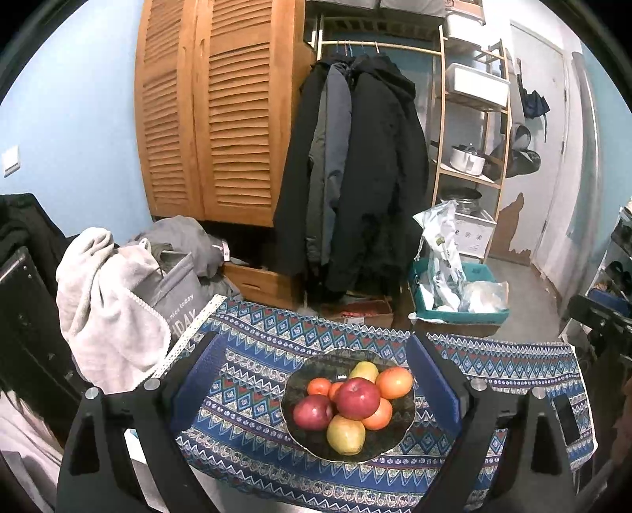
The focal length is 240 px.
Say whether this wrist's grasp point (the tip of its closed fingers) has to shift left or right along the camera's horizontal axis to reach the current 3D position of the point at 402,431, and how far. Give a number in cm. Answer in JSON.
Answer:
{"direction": "right", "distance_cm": 14.9}

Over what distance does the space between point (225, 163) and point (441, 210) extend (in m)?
0.75

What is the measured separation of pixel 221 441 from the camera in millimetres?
325

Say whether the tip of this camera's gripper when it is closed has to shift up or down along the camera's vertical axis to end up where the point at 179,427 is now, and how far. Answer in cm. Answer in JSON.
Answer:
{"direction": "down", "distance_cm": 2.3}

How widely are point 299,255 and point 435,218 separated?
1.468ft

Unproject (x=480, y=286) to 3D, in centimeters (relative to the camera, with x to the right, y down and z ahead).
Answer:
(54.9, 6.6, 66.2)

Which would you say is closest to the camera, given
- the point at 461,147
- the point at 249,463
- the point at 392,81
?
the point at 249,463

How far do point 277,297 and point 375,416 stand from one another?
2.481ft

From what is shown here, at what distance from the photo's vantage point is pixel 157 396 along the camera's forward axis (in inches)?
2.43

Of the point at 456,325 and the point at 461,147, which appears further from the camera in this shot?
the point at 461,147

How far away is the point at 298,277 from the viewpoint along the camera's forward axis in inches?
40.11

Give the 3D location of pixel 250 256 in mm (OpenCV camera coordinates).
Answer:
(-294, -46, 1088)

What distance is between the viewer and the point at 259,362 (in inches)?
19.53

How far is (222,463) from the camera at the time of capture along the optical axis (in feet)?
0.93

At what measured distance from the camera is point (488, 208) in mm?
1007

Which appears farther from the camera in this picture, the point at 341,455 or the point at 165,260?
the point at 165,260

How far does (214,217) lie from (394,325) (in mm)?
836

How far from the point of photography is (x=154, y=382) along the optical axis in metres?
0.07

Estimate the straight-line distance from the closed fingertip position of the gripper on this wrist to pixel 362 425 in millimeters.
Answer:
314

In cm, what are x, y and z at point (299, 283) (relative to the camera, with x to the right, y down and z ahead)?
(-6.5, 7.1, 105.0)

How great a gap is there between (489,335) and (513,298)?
856mm

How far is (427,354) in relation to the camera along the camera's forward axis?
92 mm

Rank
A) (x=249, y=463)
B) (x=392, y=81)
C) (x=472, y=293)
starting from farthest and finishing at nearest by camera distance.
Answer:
(x=472, y=293)
(x=392, y=81)
(x=249, y=463)

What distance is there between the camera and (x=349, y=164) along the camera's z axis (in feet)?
2.00

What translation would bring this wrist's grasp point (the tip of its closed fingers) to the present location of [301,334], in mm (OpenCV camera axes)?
(-31, 122, 419)

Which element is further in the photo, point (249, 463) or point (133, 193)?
point (133, 193)

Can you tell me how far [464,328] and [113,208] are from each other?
1462 mm
